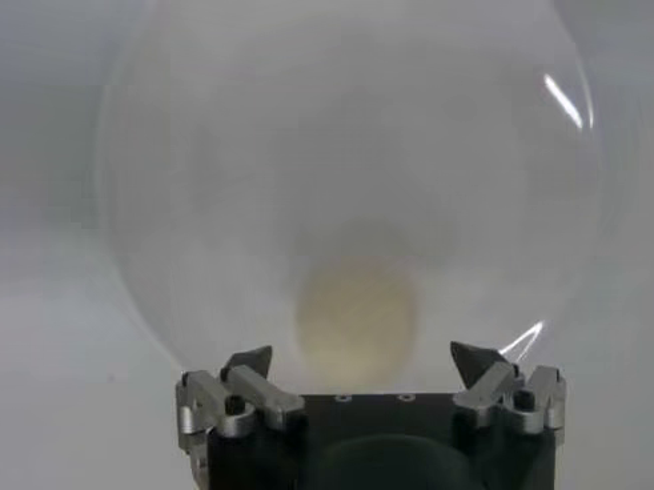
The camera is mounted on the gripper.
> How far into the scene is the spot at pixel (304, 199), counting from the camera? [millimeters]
~280 millimeters
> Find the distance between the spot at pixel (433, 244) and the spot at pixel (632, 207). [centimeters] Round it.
~17 centimeters
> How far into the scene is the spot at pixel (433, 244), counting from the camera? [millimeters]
~300 millimeters
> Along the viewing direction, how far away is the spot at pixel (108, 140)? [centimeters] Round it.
~24 centimeters
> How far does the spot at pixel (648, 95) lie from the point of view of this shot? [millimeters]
~319 millimeters
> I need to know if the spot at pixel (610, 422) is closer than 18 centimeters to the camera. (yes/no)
no
